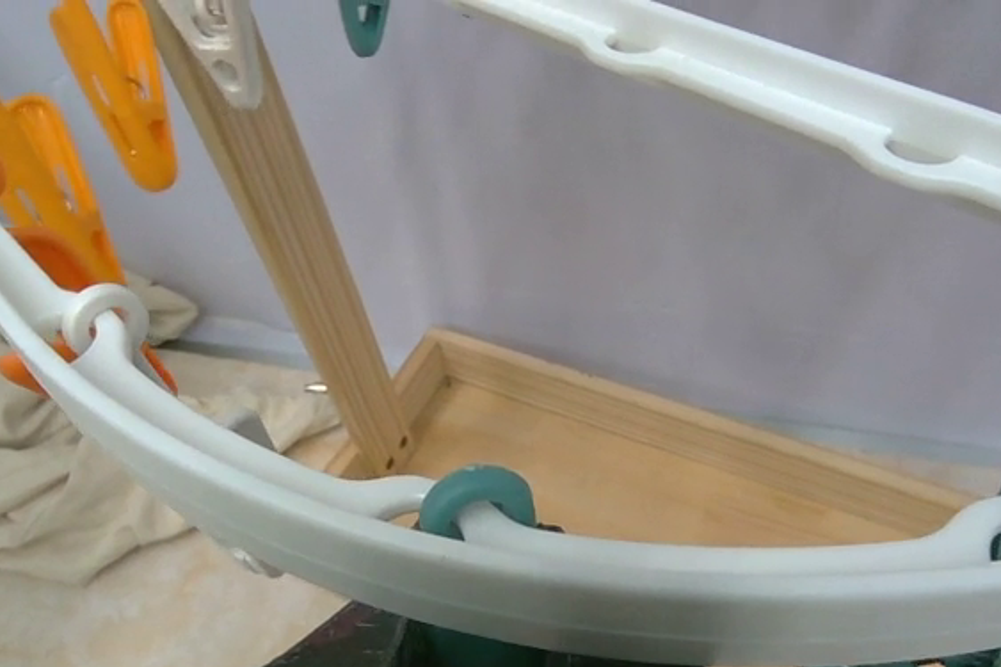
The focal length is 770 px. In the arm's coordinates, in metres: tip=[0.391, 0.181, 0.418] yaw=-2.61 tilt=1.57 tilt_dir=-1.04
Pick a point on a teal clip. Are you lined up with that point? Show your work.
Teal clip: pixel (480, 507)
Going straight down, the gripper lands: below the image
Offset right in the image ≈ 0.002 m
Offset up in the image ≈ -0.027 m, after correcting for the viewing angle (in raw pixels, the point is above the landing spot)
Image right, in the arm's axes = (cos(yaw), sin(yaw)) = (cos(-2.61), sin(-2.61)) = (-0.862, -0.507)
Image up, in the arm's axes = (-sin(yaw), cos(yaw)) = (0.507, -0.862)
Move = offset right · image right + offset up · image up = 0.002 · (-0.862, -0.507) + (-0.027) · (0.507, -0.862) = (-0.015, 0.022) m
New position = tip + move = (0.391, 0.181) + (-0.015, 0.022) = (0.376, 0.203) m
Length of the move = √((-0.015)² + 0.022²) = 0.027 m
Lined up (within 0.02 m)? 0.027 ≥ 0.02, so no
